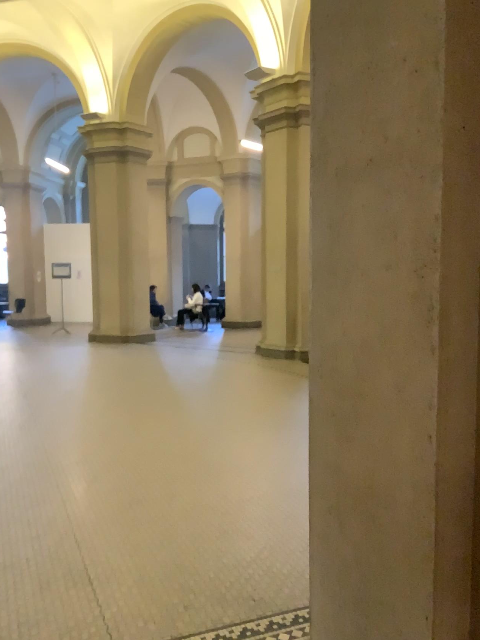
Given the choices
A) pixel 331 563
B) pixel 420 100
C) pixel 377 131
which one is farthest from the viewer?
pixel 331 563

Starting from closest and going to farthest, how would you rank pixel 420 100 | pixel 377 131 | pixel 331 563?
pixel 420 100
pixel 377 131
pixel 331 563

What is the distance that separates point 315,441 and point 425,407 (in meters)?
0.48

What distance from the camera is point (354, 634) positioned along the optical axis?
1.57 meters

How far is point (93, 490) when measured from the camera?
4217 mm

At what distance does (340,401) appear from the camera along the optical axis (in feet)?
5.20

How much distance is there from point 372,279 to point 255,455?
3.74m

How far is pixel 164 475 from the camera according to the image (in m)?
4.51

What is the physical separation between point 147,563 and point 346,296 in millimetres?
2212

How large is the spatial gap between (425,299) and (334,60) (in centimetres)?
70

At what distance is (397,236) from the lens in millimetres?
1346

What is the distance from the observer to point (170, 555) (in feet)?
10.7

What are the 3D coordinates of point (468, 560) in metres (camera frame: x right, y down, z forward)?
(0.49, 0.51, 1.30)

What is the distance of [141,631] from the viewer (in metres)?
2.57

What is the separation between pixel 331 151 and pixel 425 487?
0.86m

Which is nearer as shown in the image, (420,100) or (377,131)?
(420,100)

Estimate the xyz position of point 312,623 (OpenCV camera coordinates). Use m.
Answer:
(0.21, 0.88, 1.77)

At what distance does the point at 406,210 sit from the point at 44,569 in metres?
2.68

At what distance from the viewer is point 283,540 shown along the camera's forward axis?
11.3ft

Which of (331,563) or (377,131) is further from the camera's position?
(331,563)

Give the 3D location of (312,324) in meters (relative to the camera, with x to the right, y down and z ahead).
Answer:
(0.20, 0.01, 1.71)

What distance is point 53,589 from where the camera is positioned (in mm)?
2900
